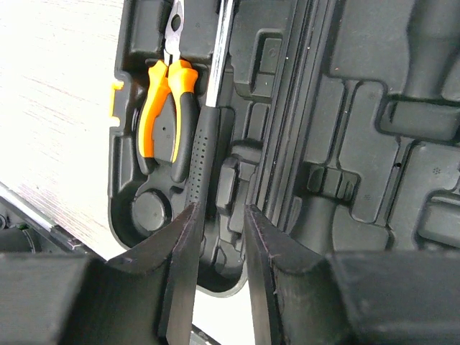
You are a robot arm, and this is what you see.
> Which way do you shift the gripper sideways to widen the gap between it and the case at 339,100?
left
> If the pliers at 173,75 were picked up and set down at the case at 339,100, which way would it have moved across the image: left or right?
right
